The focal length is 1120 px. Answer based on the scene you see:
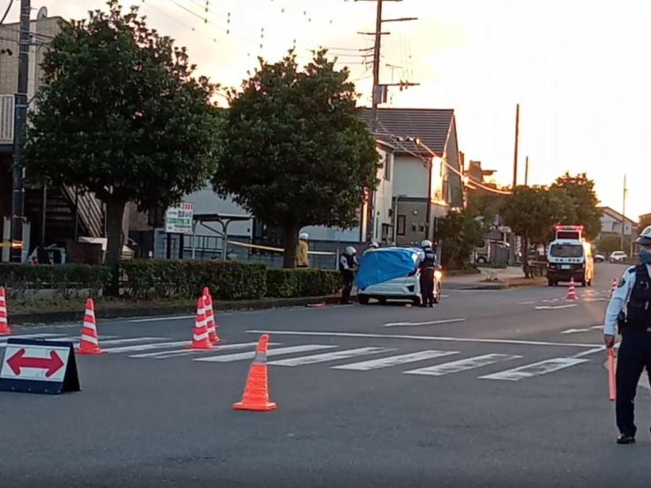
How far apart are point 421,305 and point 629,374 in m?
22.6

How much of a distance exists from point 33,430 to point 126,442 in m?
0.96

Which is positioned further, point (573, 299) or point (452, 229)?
point (452, 229)

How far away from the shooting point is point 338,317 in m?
26.5

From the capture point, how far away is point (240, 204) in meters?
33.9

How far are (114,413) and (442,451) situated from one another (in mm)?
3233

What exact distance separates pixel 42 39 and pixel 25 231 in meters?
5.67

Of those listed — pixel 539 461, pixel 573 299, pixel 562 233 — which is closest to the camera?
pixel 539 461

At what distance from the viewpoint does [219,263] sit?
2847cm

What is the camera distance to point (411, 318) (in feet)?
88.4

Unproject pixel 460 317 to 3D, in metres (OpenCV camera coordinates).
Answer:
(3.33, 1.81, 27.88)

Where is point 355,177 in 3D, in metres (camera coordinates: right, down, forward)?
(0.90, -1.97, 33.47)

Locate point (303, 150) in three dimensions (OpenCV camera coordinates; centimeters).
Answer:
(-64, -267, 3226)

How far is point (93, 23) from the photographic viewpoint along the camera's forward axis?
25252 millimetres

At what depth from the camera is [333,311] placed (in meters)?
29.2

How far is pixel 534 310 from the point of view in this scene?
32.1 metres

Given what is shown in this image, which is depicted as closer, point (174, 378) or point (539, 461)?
point (539, 461)

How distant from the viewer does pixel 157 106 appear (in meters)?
24.6

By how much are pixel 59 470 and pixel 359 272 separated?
82.8 feet

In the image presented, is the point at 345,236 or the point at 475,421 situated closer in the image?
the point at 475,421

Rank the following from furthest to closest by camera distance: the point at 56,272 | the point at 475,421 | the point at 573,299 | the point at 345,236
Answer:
the point at 345,236
the point at 573,299
the point at 56,272
the point at 475,421

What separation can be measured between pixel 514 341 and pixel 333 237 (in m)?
30.2

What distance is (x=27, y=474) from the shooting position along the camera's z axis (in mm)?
7742
